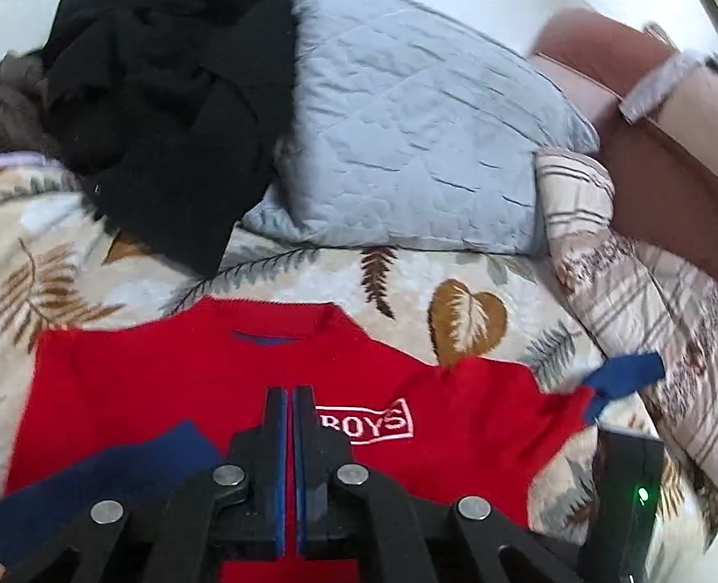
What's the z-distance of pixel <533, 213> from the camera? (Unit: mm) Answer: Around 590 millimeters.
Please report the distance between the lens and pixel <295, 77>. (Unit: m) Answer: Around 0.416 meters.
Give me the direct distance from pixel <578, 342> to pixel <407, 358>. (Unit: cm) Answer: Around 30.2 centimeters.
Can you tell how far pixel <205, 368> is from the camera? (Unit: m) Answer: Around 0.288 meters.
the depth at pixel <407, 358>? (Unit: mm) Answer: Around 370 millimeters.
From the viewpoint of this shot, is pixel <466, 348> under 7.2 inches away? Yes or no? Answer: No.
